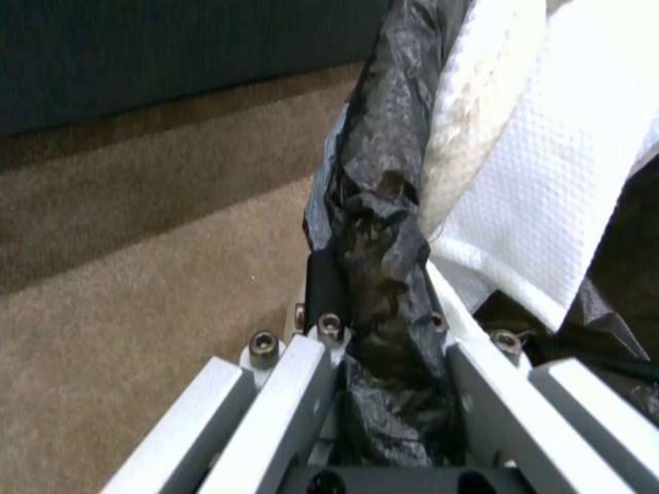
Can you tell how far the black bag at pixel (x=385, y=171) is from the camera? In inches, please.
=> 3.9
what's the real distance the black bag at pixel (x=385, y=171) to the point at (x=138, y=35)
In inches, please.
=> 9.4
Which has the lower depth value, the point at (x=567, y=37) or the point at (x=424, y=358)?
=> point at (x=424, y=358)
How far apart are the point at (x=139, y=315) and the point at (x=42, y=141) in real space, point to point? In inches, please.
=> 8.9
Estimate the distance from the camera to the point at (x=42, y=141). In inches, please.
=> 17.1
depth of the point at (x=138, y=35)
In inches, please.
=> 9.7
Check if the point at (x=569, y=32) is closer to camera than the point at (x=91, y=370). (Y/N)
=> Y
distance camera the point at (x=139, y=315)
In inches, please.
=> 15.6
